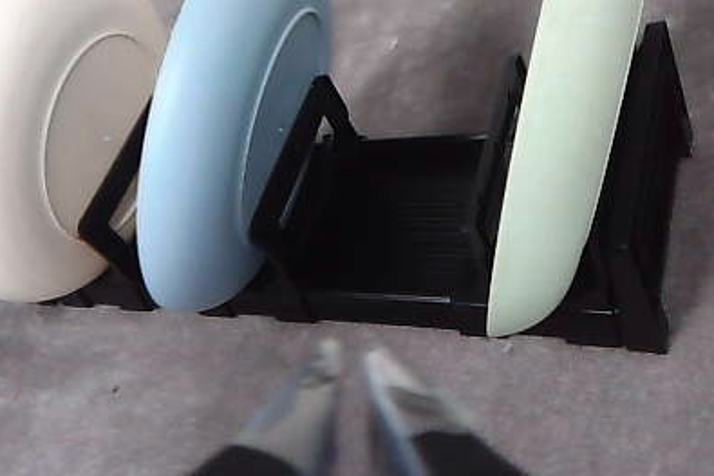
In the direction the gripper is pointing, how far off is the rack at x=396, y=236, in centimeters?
Approximately 29.6 centimeters.
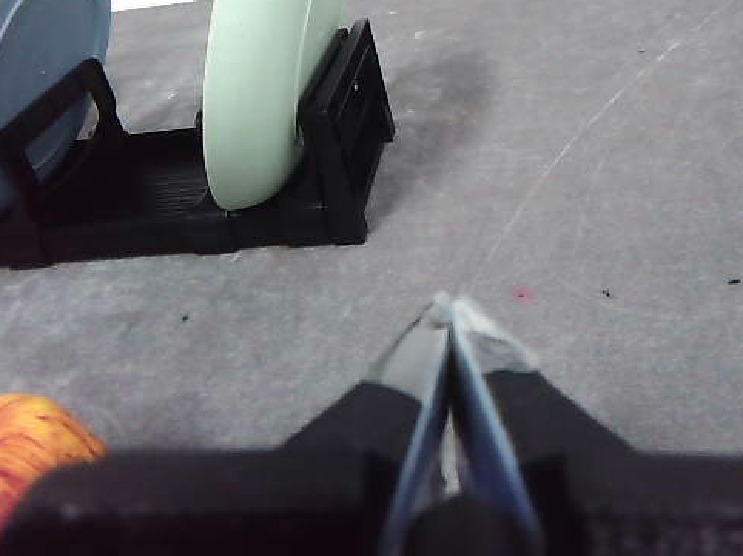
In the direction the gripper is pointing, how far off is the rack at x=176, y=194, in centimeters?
Approximately 27.9 centimeters.
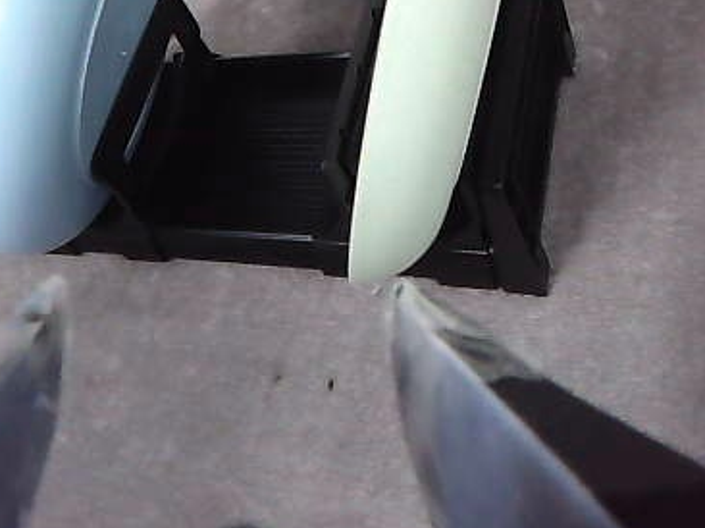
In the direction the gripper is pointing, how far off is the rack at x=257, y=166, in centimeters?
Approximately 28.4 centimeters.
